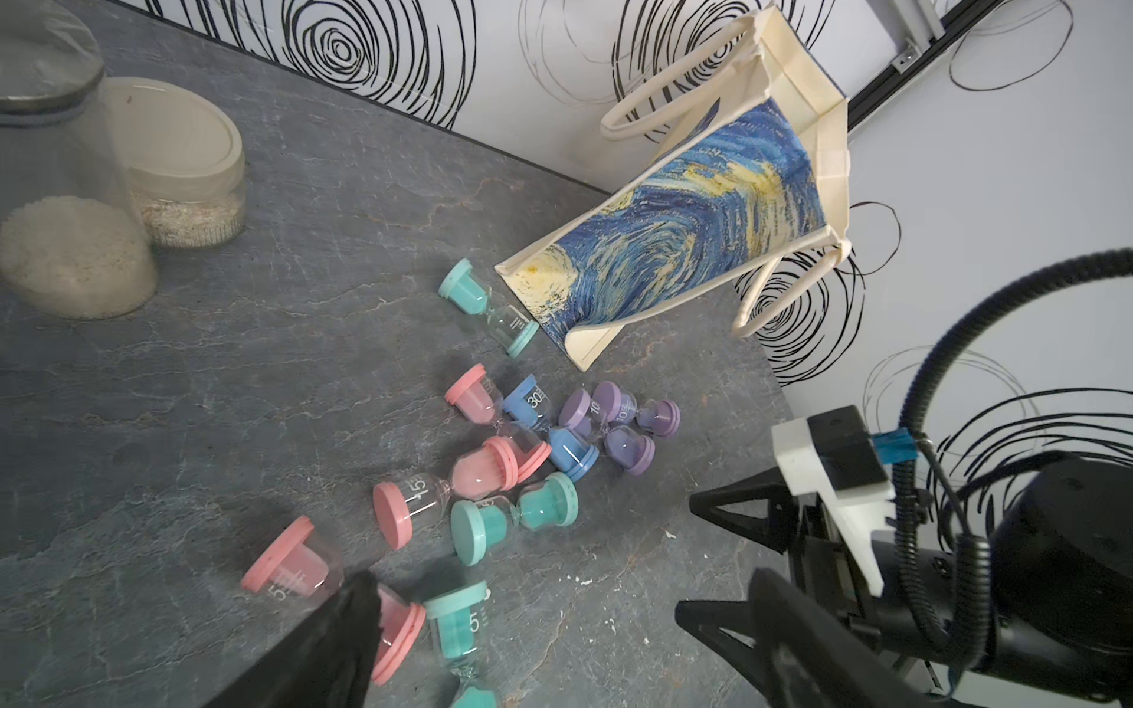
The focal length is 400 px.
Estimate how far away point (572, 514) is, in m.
0.341
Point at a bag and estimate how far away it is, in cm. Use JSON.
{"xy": [741, 193], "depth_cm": 34.5}
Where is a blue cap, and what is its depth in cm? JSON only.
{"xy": [517, 406], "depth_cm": 36.9}
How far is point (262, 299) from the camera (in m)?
0.314
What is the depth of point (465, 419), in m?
0.366
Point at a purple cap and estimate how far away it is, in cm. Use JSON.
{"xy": [572, 414], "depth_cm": 39.9}
